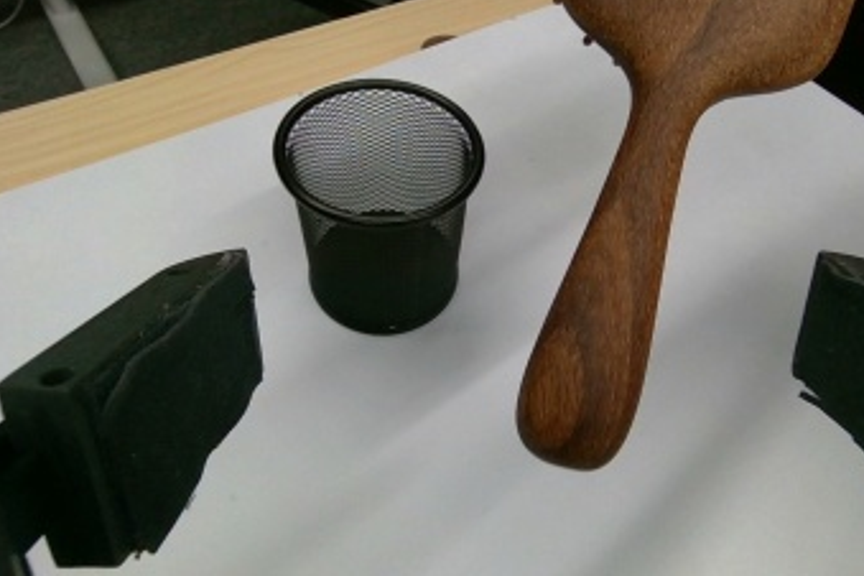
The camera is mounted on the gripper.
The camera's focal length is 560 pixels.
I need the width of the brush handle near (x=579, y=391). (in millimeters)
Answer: 23 mm.
